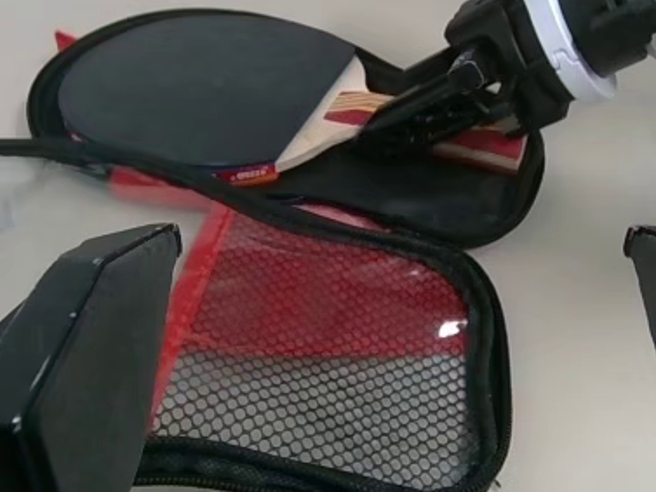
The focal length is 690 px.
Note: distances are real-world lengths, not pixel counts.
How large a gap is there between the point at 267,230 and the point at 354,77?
0.412 feet

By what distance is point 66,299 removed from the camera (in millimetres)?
72

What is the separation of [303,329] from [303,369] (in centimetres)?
1.8

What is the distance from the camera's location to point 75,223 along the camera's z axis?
0.321 m

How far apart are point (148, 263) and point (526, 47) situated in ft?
0.718

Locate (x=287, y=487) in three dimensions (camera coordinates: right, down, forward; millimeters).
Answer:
(-11, 65, 192)

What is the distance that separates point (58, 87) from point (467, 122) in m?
0.225

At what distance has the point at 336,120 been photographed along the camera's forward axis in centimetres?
34.0

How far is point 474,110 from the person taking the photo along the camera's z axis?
0.289 m

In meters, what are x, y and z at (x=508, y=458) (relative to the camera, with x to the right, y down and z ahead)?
(0.060, 0.070, 0.231)

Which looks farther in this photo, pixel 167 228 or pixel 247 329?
pixel 247 329

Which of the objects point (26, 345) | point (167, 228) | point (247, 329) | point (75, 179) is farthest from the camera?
point (75, 179)

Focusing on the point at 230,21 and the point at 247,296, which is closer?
the point at 247,296

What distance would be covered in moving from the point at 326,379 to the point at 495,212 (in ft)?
0.388

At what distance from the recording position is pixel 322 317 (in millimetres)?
258

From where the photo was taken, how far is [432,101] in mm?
295

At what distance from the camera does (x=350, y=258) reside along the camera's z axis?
0.921 ft

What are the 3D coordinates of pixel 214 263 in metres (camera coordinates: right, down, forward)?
(-0.045, 0.007, 0.279)

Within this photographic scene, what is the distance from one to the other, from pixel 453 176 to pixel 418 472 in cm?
15.5

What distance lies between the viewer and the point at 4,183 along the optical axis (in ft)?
1.120

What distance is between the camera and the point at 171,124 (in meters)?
0.342

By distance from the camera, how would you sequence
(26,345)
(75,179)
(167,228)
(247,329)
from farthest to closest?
(75,179) > (247,329) > (167,228) > (26,345)
